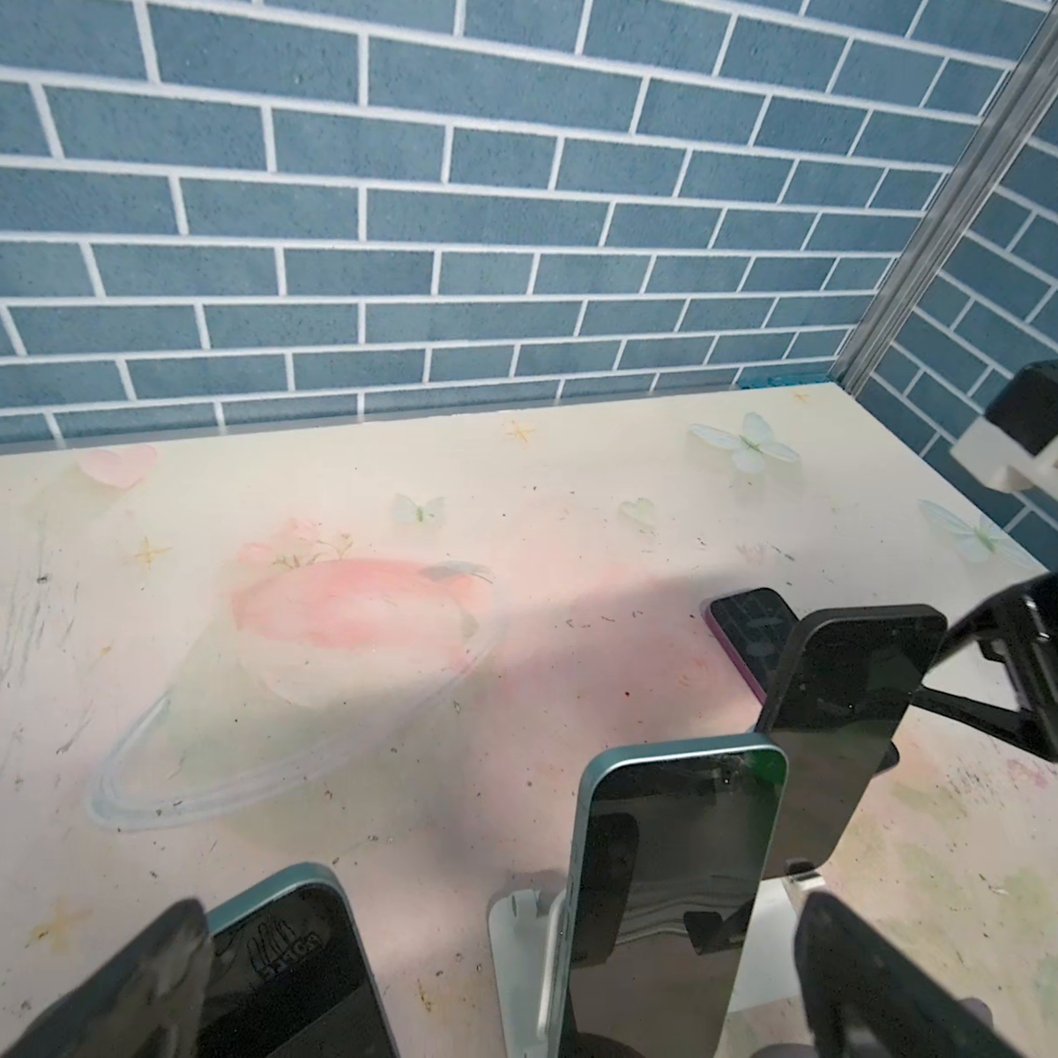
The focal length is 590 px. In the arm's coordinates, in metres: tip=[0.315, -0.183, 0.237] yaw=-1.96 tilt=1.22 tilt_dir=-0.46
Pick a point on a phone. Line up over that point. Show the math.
Phone: at (675, 813)
Where the gripper would land: below the image
Offset right in the image: about 0.074 m
Offset up in the image: about 0.050 m
Image right, in the arm's axes = (cos(yaw), sin(yaw)) = (cos(-1.96), sin(-1.96)) = (-0.379, -0.925)
Image up, in the arm's axes = (-sin(yaw), cos(yaw)) = (0.925, -0.379)
Move = offset right * image right + offset up * image up = 0.074 * (-0.379, -0.925) + 0.050 * (0.925, -0.379) = (0.018, -0.087) m
Goal = tip + move = (0.315, -0.183) + (0.018, -0.087) = (0.333, -0.270) m
Length of the move = sqrt(0.018^2 + (-0.087)^2) = 0.089 m
Lined up to begin with (within 0.02 m)? 0.089 >= 0.02, so no
